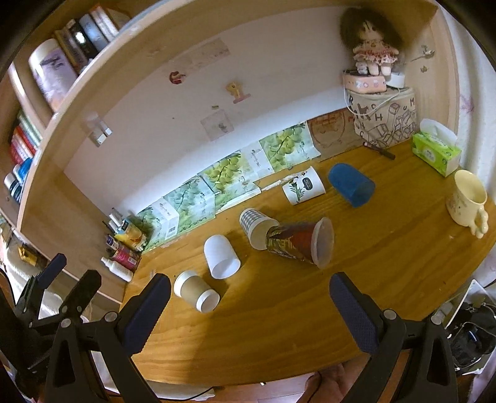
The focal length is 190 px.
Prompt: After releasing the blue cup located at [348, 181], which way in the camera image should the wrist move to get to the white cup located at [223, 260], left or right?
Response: left

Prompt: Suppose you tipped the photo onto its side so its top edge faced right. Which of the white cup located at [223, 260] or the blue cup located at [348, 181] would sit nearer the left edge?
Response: the white cup

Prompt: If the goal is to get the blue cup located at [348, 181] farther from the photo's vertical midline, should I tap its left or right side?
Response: left

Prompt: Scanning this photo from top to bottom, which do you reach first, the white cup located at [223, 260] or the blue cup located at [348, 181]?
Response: the blue cup

